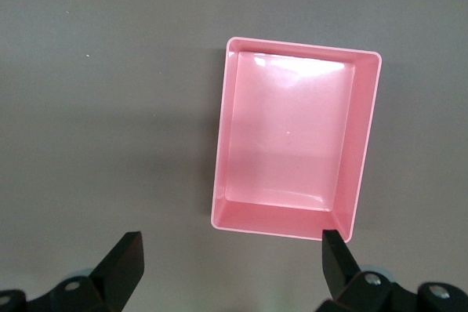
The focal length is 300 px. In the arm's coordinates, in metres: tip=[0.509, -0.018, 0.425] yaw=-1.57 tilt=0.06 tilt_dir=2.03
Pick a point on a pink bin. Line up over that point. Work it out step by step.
Pink bin: at (299, 100)
Spot straight below the gripper: (257, 124)
Error right in the picture ≈ 0.080 m
Error up in the picture ≈ 0.045 m
Picture right, in the arm's axes = (cos(yaw), sin(yaw)) = (cos(-1.57), sin(-1.57)) = (0.001, -1.000)
Picture up, in the arm's axes = (-sin(yaw), cos(yaw)) = (1.000, 0.001)
Move = error right · picture right + error up · picture up = 0.080 · (0.001, -1.000) + 0.045 · (1.000, 0.001) = (0.045, -0.080) m
Goal = tip + move = (0.509, -0.018) + (0.045, -0.080) = (0.554, -0.098) m
Distance to move = √(0.045² + (-0.080)²) = 0.092 m
Lined up before the move (within 0.02 m)? 0.092 ≥ 0.02, so no
